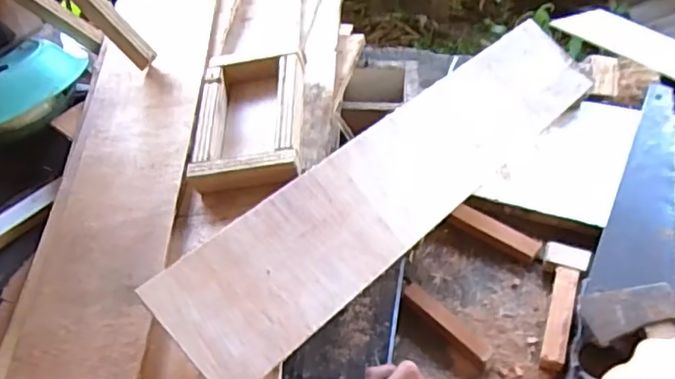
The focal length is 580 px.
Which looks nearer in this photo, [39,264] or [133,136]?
[39,264]

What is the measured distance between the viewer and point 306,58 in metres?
0.706

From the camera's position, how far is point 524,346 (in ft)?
1.822

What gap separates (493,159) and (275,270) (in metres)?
0.290

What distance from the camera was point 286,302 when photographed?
47.7cm

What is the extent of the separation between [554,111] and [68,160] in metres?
0.562

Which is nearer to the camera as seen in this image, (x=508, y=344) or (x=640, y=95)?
(x=508, y=344)

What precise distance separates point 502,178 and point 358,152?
0.192m

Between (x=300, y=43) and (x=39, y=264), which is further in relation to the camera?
(x=300, y=43)

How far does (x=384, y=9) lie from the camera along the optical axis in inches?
102.37

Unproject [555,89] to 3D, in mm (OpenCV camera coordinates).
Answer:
(264, -121, 723)

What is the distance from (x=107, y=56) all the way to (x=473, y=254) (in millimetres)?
503

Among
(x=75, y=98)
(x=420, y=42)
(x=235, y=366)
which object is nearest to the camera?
(x=235, y=366)

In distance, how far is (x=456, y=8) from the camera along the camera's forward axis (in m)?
2.555

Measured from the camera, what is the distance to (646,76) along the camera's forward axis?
0.772m

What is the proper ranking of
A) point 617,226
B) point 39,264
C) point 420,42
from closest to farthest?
point 39,264 < point 617,226 < point 420,42

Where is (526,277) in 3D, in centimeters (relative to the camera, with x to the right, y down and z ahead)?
(19.6, 9.2, 60.7)

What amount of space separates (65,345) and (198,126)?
246 millimetres

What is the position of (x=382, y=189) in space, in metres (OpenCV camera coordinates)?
(0.044, 0.000, 0.570)

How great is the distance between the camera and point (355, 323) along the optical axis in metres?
0.551

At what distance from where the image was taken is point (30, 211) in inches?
25.07

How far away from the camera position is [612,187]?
0.656 metres

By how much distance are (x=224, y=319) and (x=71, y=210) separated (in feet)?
0.754
